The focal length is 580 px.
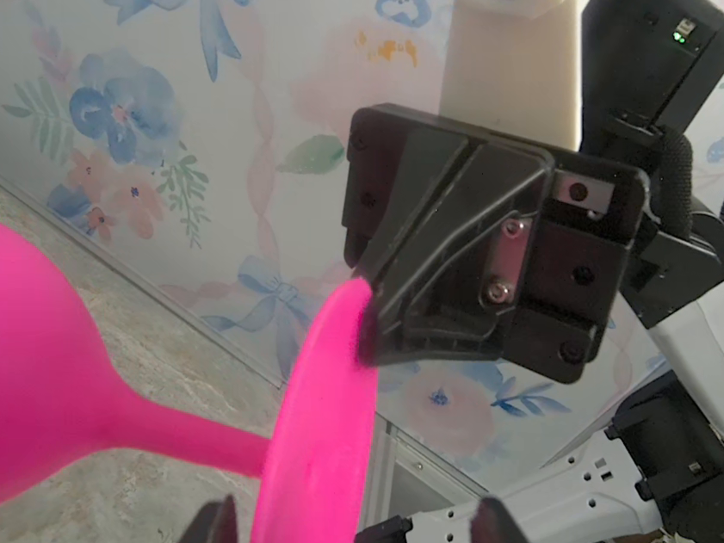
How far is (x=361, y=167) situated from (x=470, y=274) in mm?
57

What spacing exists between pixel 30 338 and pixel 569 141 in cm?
16.4

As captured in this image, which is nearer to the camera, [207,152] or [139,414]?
[139,414]

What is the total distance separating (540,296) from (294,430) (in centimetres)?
12.5

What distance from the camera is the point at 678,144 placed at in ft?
0.887

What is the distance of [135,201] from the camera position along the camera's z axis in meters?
0.772

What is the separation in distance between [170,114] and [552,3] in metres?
0.636

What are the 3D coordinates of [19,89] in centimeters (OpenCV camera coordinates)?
(-44.7, -22.4, 72.4)

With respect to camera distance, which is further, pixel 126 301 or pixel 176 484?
pixel 126 301

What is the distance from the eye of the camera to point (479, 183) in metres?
0.167

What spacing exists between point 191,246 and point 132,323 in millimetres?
136

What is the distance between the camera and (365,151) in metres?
0.209

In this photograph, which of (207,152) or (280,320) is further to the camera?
(280,320)

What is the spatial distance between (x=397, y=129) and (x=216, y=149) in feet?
1.858

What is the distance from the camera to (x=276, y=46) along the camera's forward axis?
2.125 feet

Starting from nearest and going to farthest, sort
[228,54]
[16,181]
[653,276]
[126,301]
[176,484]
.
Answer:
[653,276] < [176,484] < [228,54] < [126,301] < [16,181]

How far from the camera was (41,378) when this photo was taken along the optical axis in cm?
13.0

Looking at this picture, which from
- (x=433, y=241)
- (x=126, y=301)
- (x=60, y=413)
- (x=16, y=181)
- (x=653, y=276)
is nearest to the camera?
(x=60, y=413)

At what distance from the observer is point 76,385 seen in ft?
0.439

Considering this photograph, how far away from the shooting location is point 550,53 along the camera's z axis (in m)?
0.170

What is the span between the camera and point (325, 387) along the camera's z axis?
0.119 m

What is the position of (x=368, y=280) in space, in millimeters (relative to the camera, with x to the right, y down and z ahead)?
(1, 1, 145)

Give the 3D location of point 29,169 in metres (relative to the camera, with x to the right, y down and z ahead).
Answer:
(-0.455, -0.133, 0.773)
